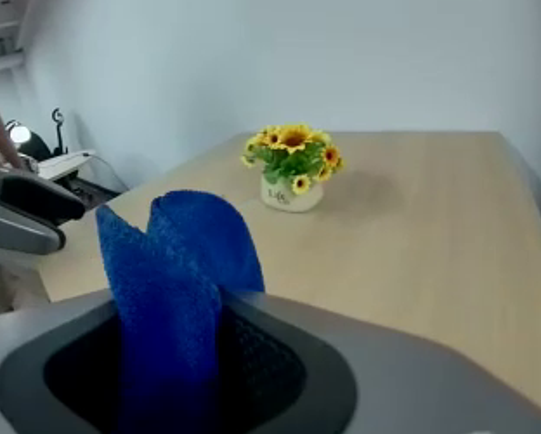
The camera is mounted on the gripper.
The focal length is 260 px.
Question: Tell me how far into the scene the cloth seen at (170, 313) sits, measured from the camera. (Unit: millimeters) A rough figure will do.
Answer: 84 mm.

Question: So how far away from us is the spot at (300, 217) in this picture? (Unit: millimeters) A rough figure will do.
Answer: 489 mm.

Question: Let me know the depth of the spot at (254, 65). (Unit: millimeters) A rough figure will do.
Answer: 856 mm.

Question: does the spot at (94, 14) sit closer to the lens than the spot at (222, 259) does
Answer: No.

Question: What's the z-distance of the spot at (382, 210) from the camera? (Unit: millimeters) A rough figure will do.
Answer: 467 mm.

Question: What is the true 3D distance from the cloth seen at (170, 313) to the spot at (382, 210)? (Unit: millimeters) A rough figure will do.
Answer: 446 mm.

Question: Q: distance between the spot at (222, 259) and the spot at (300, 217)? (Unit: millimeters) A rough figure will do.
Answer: 385 mm.

